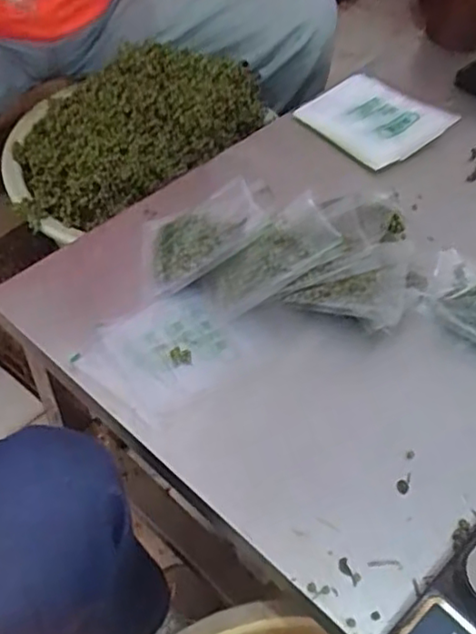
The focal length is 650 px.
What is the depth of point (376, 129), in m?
0.771
